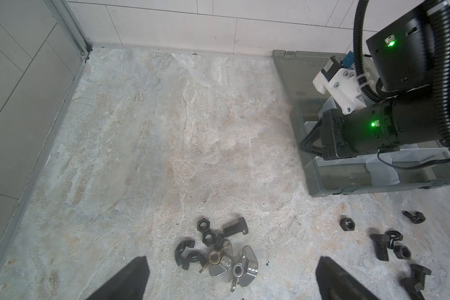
If you walked around to the far side and faced the camera, would the hex nut near (346, 222) be on your right or left relative to the bolt near (239, 227)? Return JSON.

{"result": "left"}

Imagine looking back at the camera from the far side of the scene. Would the bolt near (239, 227) be on your left or right compared to the hex nut near (346, 222)? Return JSON.

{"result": "right"}

